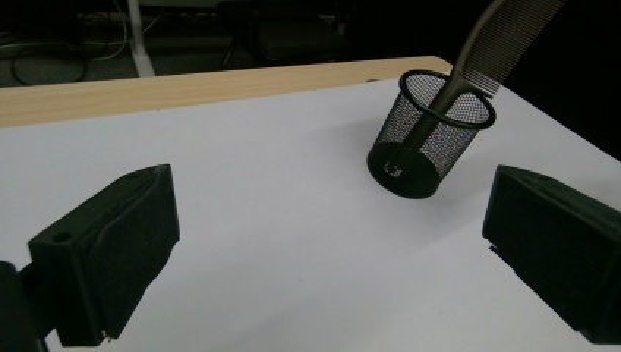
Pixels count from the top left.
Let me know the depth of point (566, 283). ~6.9 centimetres
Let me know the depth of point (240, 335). ~20.3 centimetres
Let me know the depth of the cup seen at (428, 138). ~27.7 centimetres
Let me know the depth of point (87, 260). ~5.7 centimetres
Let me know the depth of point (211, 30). ~189.8 centimetres
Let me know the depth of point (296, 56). ~104.8 centimetres
